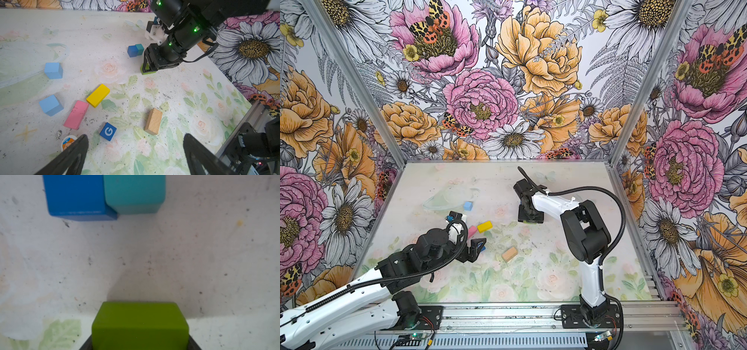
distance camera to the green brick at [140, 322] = 7.9 cm.
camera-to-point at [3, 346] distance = 12.0 cm.
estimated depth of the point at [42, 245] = 10.0 cm.
